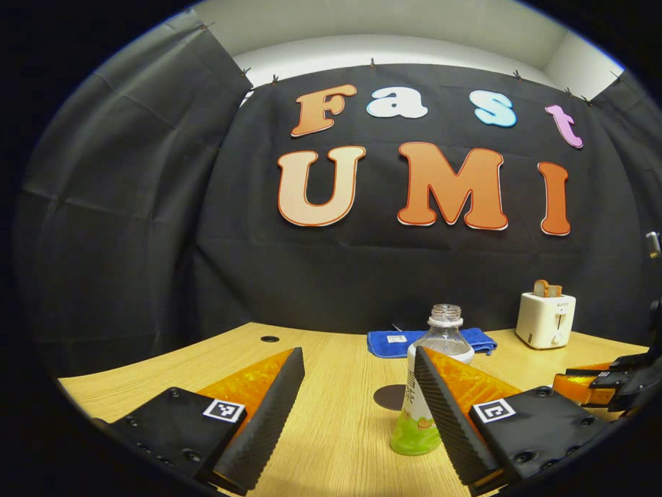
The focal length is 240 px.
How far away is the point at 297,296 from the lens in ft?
2.386

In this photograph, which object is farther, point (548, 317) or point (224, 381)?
point (548, 317)

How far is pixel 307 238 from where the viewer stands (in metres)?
0.727

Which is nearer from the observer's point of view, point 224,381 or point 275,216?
point 224,381

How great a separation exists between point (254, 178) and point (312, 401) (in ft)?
2.565

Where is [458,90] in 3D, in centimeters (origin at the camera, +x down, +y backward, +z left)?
(-72.1, -61.1, -47.3)

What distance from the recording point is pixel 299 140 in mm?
759

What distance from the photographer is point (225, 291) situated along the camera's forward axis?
782 mm

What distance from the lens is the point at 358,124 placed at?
708mm

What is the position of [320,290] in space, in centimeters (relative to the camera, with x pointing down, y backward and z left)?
(14.7, -71.2, 3.6)

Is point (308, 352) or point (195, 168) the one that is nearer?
point (308, 352)

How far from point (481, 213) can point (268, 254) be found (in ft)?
2.277

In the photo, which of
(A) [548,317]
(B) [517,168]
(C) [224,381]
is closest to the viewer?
(C) [224,381]

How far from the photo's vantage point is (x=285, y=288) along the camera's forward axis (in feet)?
2.414

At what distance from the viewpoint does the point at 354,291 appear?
0.688 meters

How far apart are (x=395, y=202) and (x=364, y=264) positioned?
228mm

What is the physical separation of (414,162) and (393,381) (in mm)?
677

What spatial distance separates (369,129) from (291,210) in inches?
16.24

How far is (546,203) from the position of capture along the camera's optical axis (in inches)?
20.14

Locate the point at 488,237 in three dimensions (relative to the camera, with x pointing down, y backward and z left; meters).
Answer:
(-0.042, -0.588, -0.473)

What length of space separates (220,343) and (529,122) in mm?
1332

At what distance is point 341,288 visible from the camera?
2.288ft

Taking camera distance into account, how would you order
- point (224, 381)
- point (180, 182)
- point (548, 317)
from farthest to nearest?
point (180, 182), point (548, 317), point (224, 381)
